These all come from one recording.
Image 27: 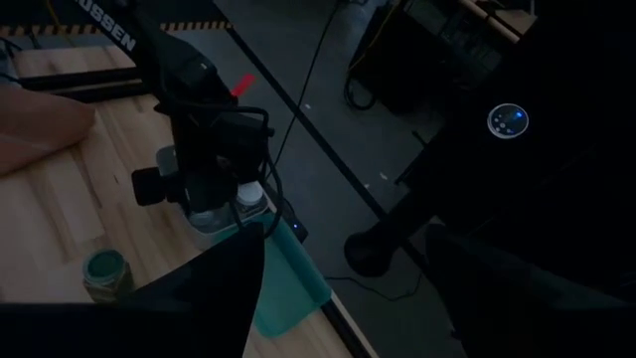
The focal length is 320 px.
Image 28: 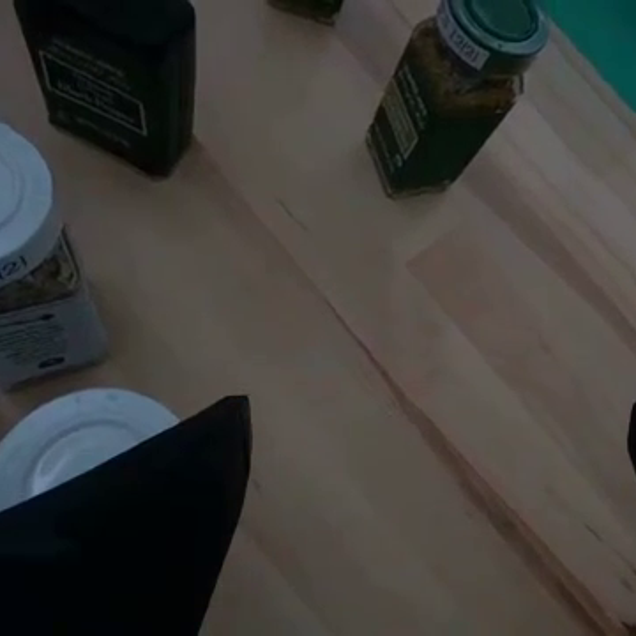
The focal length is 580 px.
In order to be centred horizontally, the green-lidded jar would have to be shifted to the left.
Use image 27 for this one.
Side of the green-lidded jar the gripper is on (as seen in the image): right
